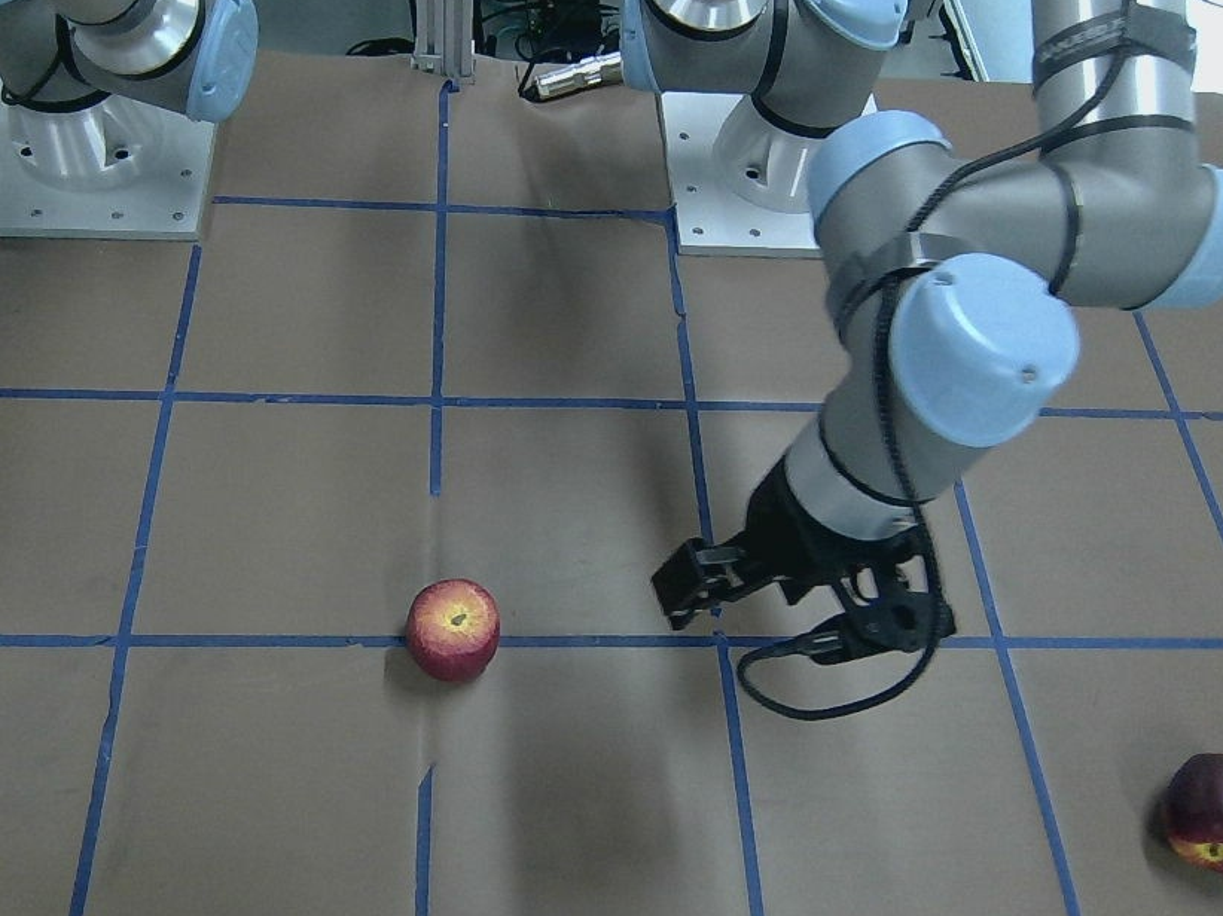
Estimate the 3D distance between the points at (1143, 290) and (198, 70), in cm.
73.3
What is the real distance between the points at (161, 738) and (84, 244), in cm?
52.5
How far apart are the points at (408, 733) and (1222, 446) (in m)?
0.808
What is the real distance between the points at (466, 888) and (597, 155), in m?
0.769
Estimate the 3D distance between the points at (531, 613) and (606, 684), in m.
0.085
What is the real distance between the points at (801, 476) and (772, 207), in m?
0.618
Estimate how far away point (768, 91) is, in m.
0.984
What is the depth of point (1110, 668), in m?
0.869
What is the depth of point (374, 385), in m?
0.978
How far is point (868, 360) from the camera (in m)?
0.492
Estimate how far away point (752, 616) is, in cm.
87.4
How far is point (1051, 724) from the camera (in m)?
0.838
